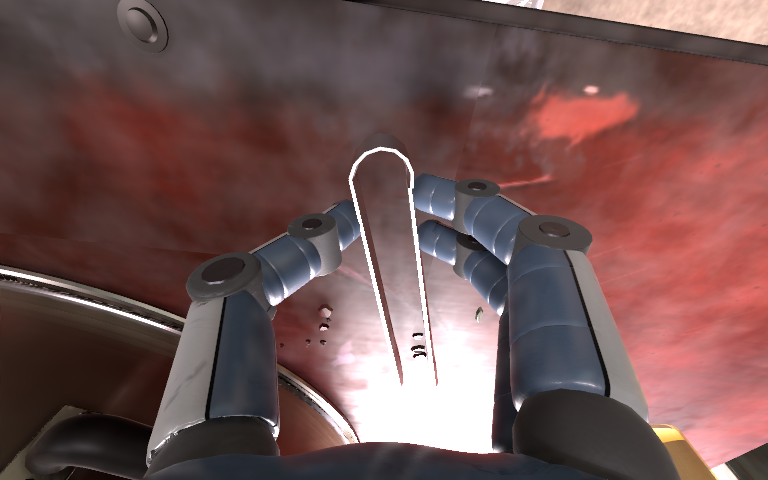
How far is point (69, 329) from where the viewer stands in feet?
0.602

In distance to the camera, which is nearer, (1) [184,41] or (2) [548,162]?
(1) [184,41]

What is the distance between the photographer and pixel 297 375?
0.840ft

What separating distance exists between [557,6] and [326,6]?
999 millimetres

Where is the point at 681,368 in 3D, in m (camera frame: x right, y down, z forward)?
(0.270, 0.117, 0.249)

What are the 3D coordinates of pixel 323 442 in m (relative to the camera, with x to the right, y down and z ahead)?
(-0.061, 0.203, 0.275)

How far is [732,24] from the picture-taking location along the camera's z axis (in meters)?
0.786

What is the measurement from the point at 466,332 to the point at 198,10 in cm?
24.9

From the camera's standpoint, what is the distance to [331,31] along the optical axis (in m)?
0.116

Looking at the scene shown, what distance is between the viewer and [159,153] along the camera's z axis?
0.146 metres

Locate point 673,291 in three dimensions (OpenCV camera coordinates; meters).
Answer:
(0.207, 0.037, 0.197)

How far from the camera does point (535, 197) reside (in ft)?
0.517

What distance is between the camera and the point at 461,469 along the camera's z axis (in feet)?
0.105

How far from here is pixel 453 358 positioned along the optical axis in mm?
245

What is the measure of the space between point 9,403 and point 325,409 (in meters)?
0.219

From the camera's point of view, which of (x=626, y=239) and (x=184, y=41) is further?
(x=626, y=239)

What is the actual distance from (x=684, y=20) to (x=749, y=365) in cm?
105.3

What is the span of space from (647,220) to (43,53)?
320mm

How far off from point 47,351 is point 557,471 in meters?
0.271

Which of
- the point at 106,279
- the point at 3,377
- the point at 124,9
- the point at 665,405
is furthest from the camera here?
the point at 665,405

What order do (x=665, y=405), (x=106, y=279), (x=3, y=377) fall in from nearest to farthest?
(x=3, y=377) < (x=106, y=279) < (x=665, y=405)

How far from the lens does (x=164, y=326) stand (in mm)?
212

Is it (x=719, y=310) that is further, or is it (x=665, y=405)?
(x=665, y=405)
